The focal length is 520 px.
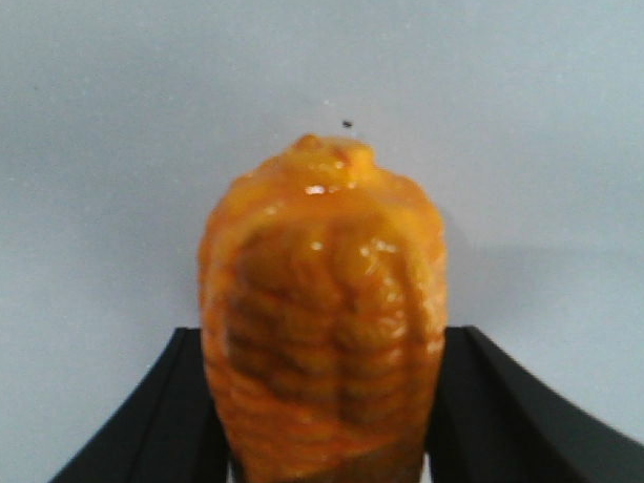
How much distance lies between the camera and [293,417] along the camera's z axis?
0.08 meters

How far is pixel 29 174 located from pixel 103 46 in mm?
35

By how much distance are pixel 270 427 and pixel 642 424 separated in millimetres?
93

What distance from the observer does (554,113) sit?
0.10 m

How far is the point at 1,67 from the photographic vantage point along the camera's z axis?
0.348 feet

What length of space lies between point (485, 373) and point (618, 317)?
0.129 ft

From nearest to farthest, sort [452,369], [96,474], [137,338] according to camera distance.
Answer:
[96,474]
[452,369]
[137,338]

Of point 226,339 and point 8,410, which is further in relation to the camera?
point 8,410

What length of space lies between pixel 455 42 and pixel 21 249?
107 millimetres

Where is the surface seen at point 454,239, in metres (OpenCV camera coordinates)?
(0.028, 0.000, 0.110)

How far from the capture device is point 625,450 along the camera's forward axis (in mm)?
71

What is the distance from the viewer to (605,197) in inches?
4.05

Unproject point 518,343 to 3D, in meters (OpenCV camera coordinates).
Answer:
(0.044, 0.023, 0.118)

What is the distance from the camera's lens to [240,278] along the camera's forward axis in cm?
7.7

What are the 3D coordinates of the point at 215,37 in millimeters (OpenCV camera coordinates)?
(-20, -39, 99)

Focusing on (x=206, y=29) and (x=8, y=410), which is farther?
(x=8, y=410)

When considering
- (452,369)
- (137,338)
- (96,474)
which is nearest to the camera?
(96,474)

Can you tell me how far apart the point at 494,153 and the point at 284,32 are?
47mm

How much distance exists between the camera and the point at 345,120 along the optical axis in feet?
0.34

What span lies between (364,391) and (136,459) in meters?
0.03

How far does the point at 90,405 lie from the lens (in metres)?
0.14

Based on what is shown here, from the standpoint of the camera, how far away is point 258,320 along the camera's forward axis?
0.252 ft

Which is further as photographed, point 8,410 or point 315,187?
point 8,410
